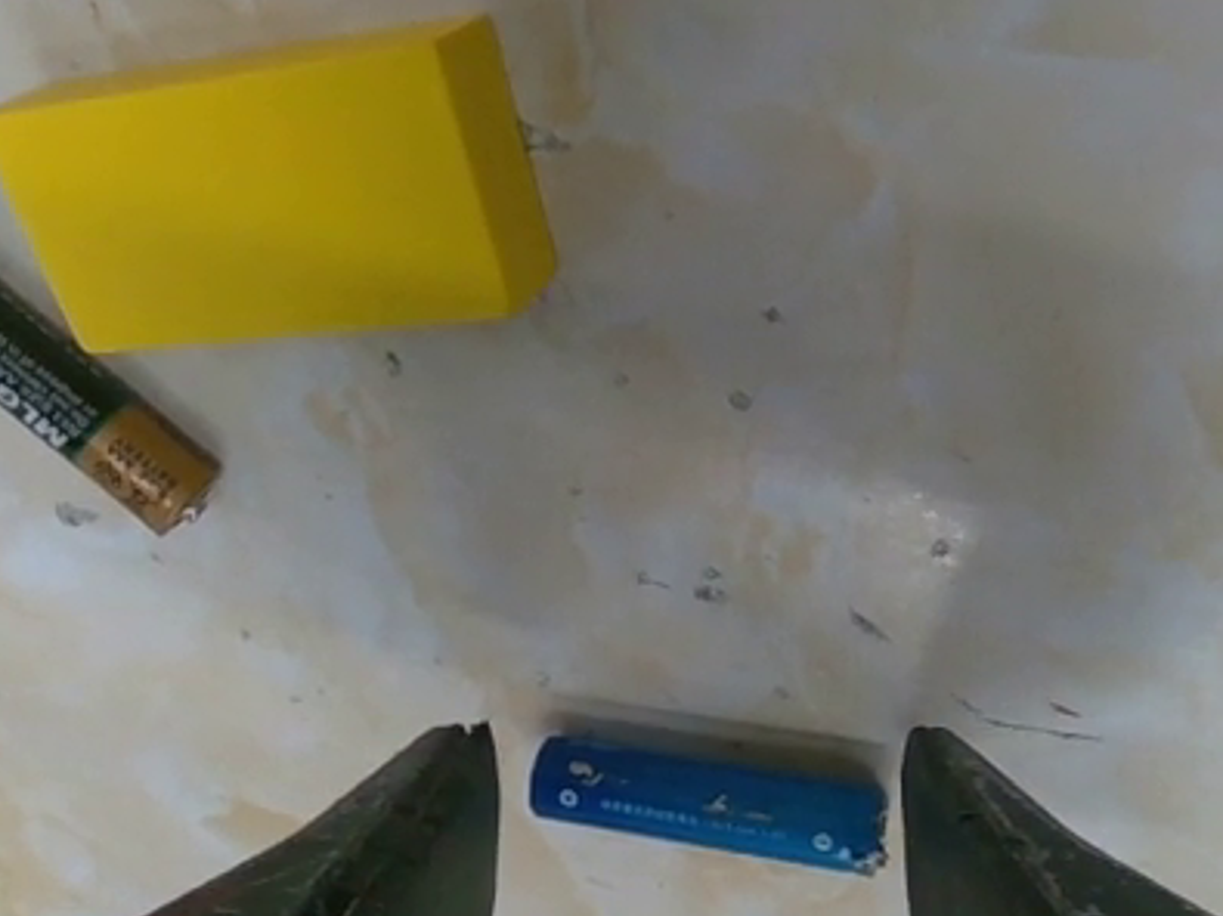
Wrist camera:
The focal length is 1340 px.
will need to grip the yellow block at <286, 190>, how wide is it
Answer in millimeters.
About 25 millimetres, judging by the image.
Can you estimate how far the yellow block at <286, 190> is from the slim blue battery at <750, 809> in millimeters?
Roughly 84 millimetres.
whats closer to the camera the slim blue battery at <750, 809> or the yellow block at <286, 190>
The yellow block is closer to the camera.
